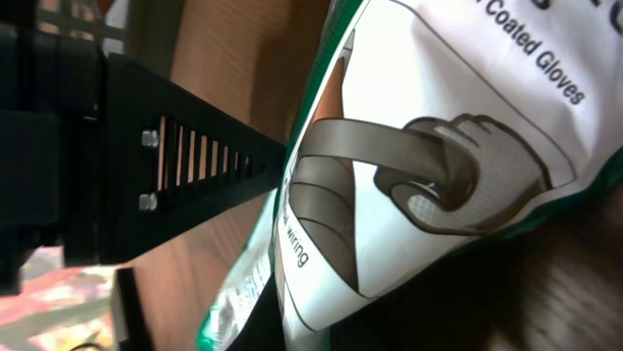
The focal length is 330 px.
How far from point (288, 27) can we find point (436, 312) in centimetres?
14.2

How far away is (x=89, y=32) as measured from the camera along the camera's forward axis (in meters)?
0.26

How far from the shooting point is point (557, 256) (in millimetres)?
77

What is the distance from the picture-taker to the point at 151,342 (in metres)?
0.34

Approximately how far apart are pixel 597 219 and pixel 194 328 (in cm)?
25.6

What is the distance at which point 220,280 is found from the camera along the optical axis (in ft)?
0.71

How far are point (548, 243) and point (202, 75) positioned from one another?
241 millimetres

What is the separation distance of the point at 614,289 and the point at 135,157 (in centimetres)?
12.6

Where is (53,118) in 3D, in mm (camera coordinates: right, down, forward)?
(-64, -14, 80)

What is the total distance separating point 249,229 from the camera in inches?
7.42

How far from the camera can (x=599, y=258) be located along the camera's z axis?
72mm

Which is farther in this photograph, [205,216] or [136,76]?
[205,216]

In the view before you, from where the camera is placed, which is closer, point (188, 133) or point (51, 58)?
point (51, 58)

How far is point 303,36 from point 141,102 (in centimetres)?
8.4

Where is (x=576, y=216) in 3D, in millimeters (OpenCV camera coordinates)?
(59, 9, 74)

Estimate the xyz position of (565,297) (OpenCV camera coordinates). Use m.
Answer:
(0.058, 0.028, 0.075)

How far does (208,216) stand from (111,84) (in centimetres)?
5.6

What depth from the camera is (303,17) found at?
0.510 feet

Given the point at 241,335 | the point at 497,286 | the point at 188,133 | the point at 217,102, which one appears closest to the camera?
the point at 241,335

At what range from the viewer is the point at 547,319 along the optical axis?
3.07 inches

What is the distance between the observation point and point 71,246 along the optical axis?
0.10 meters

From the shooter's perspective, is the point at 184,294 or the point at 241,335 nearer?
the point at 241,335

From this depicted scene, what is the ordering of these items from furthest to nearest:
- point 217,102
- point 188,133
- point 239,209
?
point 217,102
point 239,209
point 188,133
